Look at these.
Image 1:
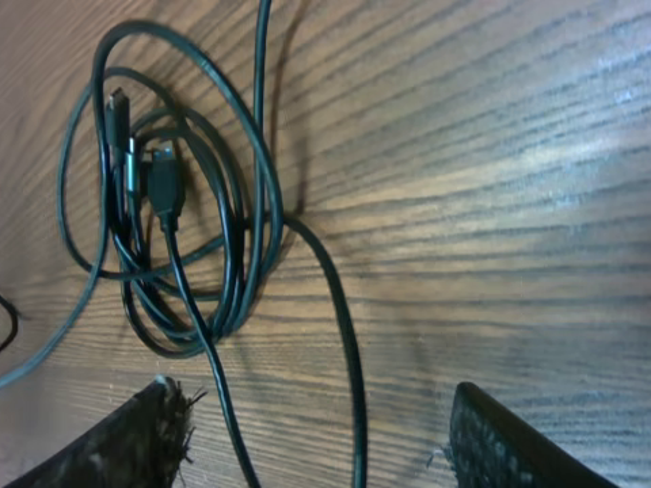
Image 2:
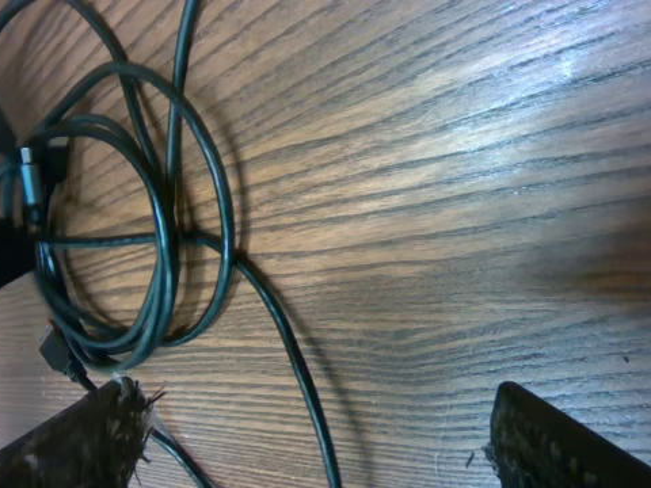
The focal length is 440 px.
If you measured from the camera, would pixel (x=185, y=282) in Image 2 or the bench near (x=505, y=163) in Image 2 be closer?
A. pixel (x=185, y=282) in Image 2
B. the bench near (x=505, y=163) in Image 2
B
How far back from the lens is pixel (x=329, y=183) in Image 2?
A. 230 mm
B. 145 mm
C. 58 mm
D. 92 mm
B
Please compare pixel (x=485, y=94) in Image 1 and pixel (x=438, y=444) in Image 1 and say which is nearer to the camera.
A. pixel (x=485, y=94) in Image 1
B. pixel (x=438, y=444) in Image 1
A
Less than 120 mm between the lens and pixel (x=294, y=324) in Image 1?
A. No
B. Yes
A
